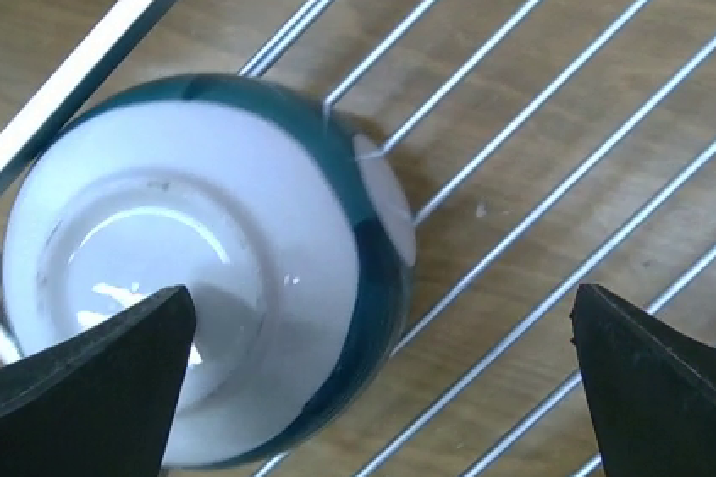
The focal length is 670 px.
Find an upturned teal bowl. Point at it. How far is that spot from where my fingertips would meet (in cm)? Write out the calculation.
Where the fingertips would meet: at (380, 303), depth ~ 14.9 cm
Upturned teal bowl: at (209, 263), depth ~ 15.0 cm
Ahead = object depth - fingertip depth = 15.0 - 14.9 = 0.1 cm
Right of the fingertips ~ -3.9 cm
Down from the fingertips ~ -0.9 cm
Distance = sqrt(ahead**2 + right**2 + down**2) = sqrt(0.1**2 + (-3.9)**2 + (-0.9)**2) = 4.0 cm
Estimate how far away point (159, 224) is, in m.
0.151
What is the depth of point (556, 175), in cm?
24.8
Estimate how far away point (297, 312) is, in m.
0.156
